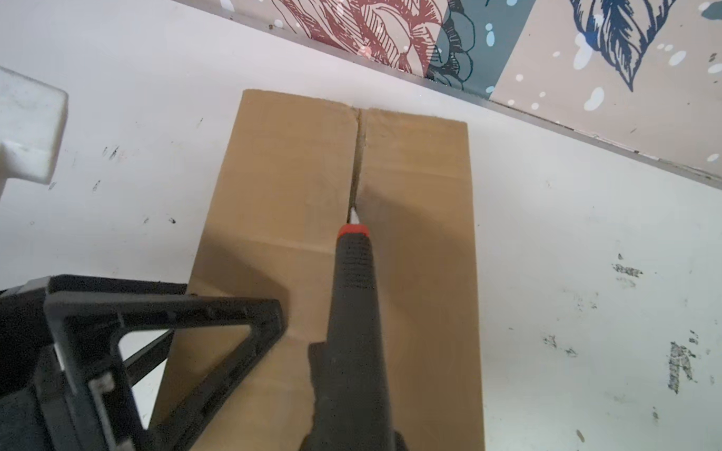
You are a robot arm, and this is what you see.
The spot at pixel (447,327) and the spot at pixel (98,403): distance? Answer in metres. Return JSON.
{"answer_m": 0.128}
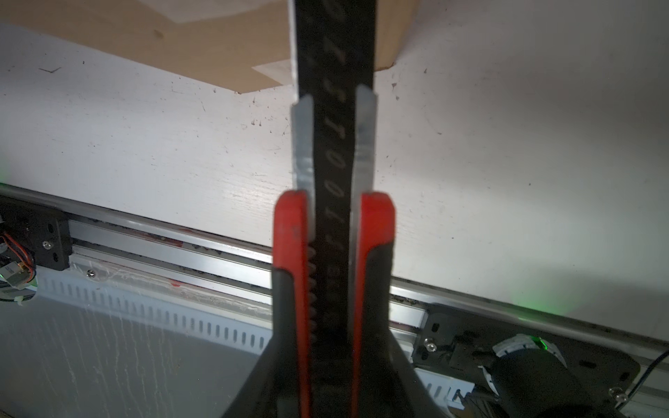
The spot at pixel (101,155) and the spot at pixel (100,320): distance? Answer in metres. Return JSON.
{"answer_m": 0.208}
